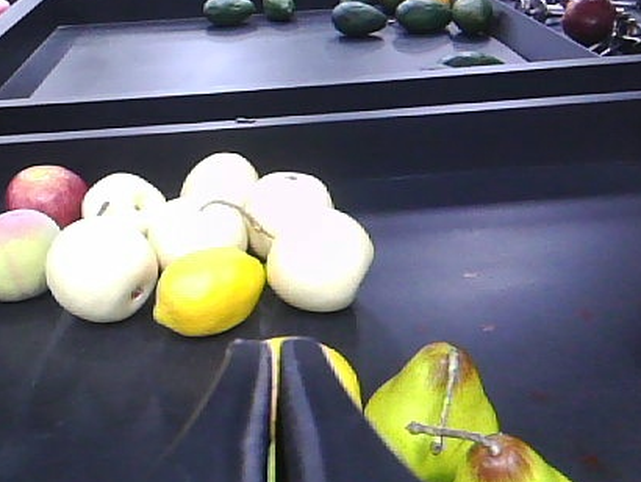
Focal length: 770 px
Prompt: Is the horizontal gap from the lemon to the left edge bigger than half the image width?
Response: no

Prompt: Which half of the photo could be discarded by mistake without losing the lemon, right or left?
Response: right

